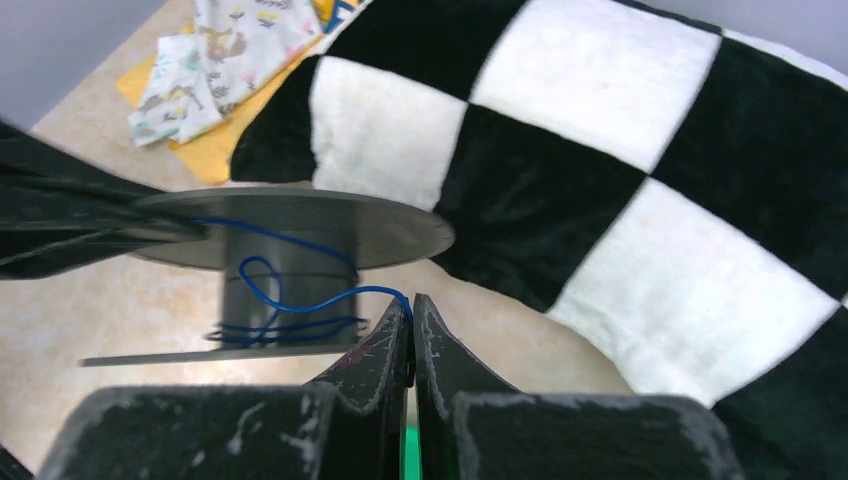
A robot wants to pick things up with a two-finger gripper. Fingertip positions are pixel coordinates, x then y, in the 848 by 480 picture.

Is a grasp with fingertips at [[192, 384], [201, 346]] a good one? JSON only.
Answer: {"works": false, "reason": "off_balance"}

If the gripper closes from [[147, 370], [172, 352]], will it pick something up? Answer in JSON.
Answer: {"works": false, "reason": "finger_hits_object"}

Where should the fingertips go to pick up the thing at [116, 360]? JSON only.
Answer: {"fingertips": [[156, 375], [163, 347]]}

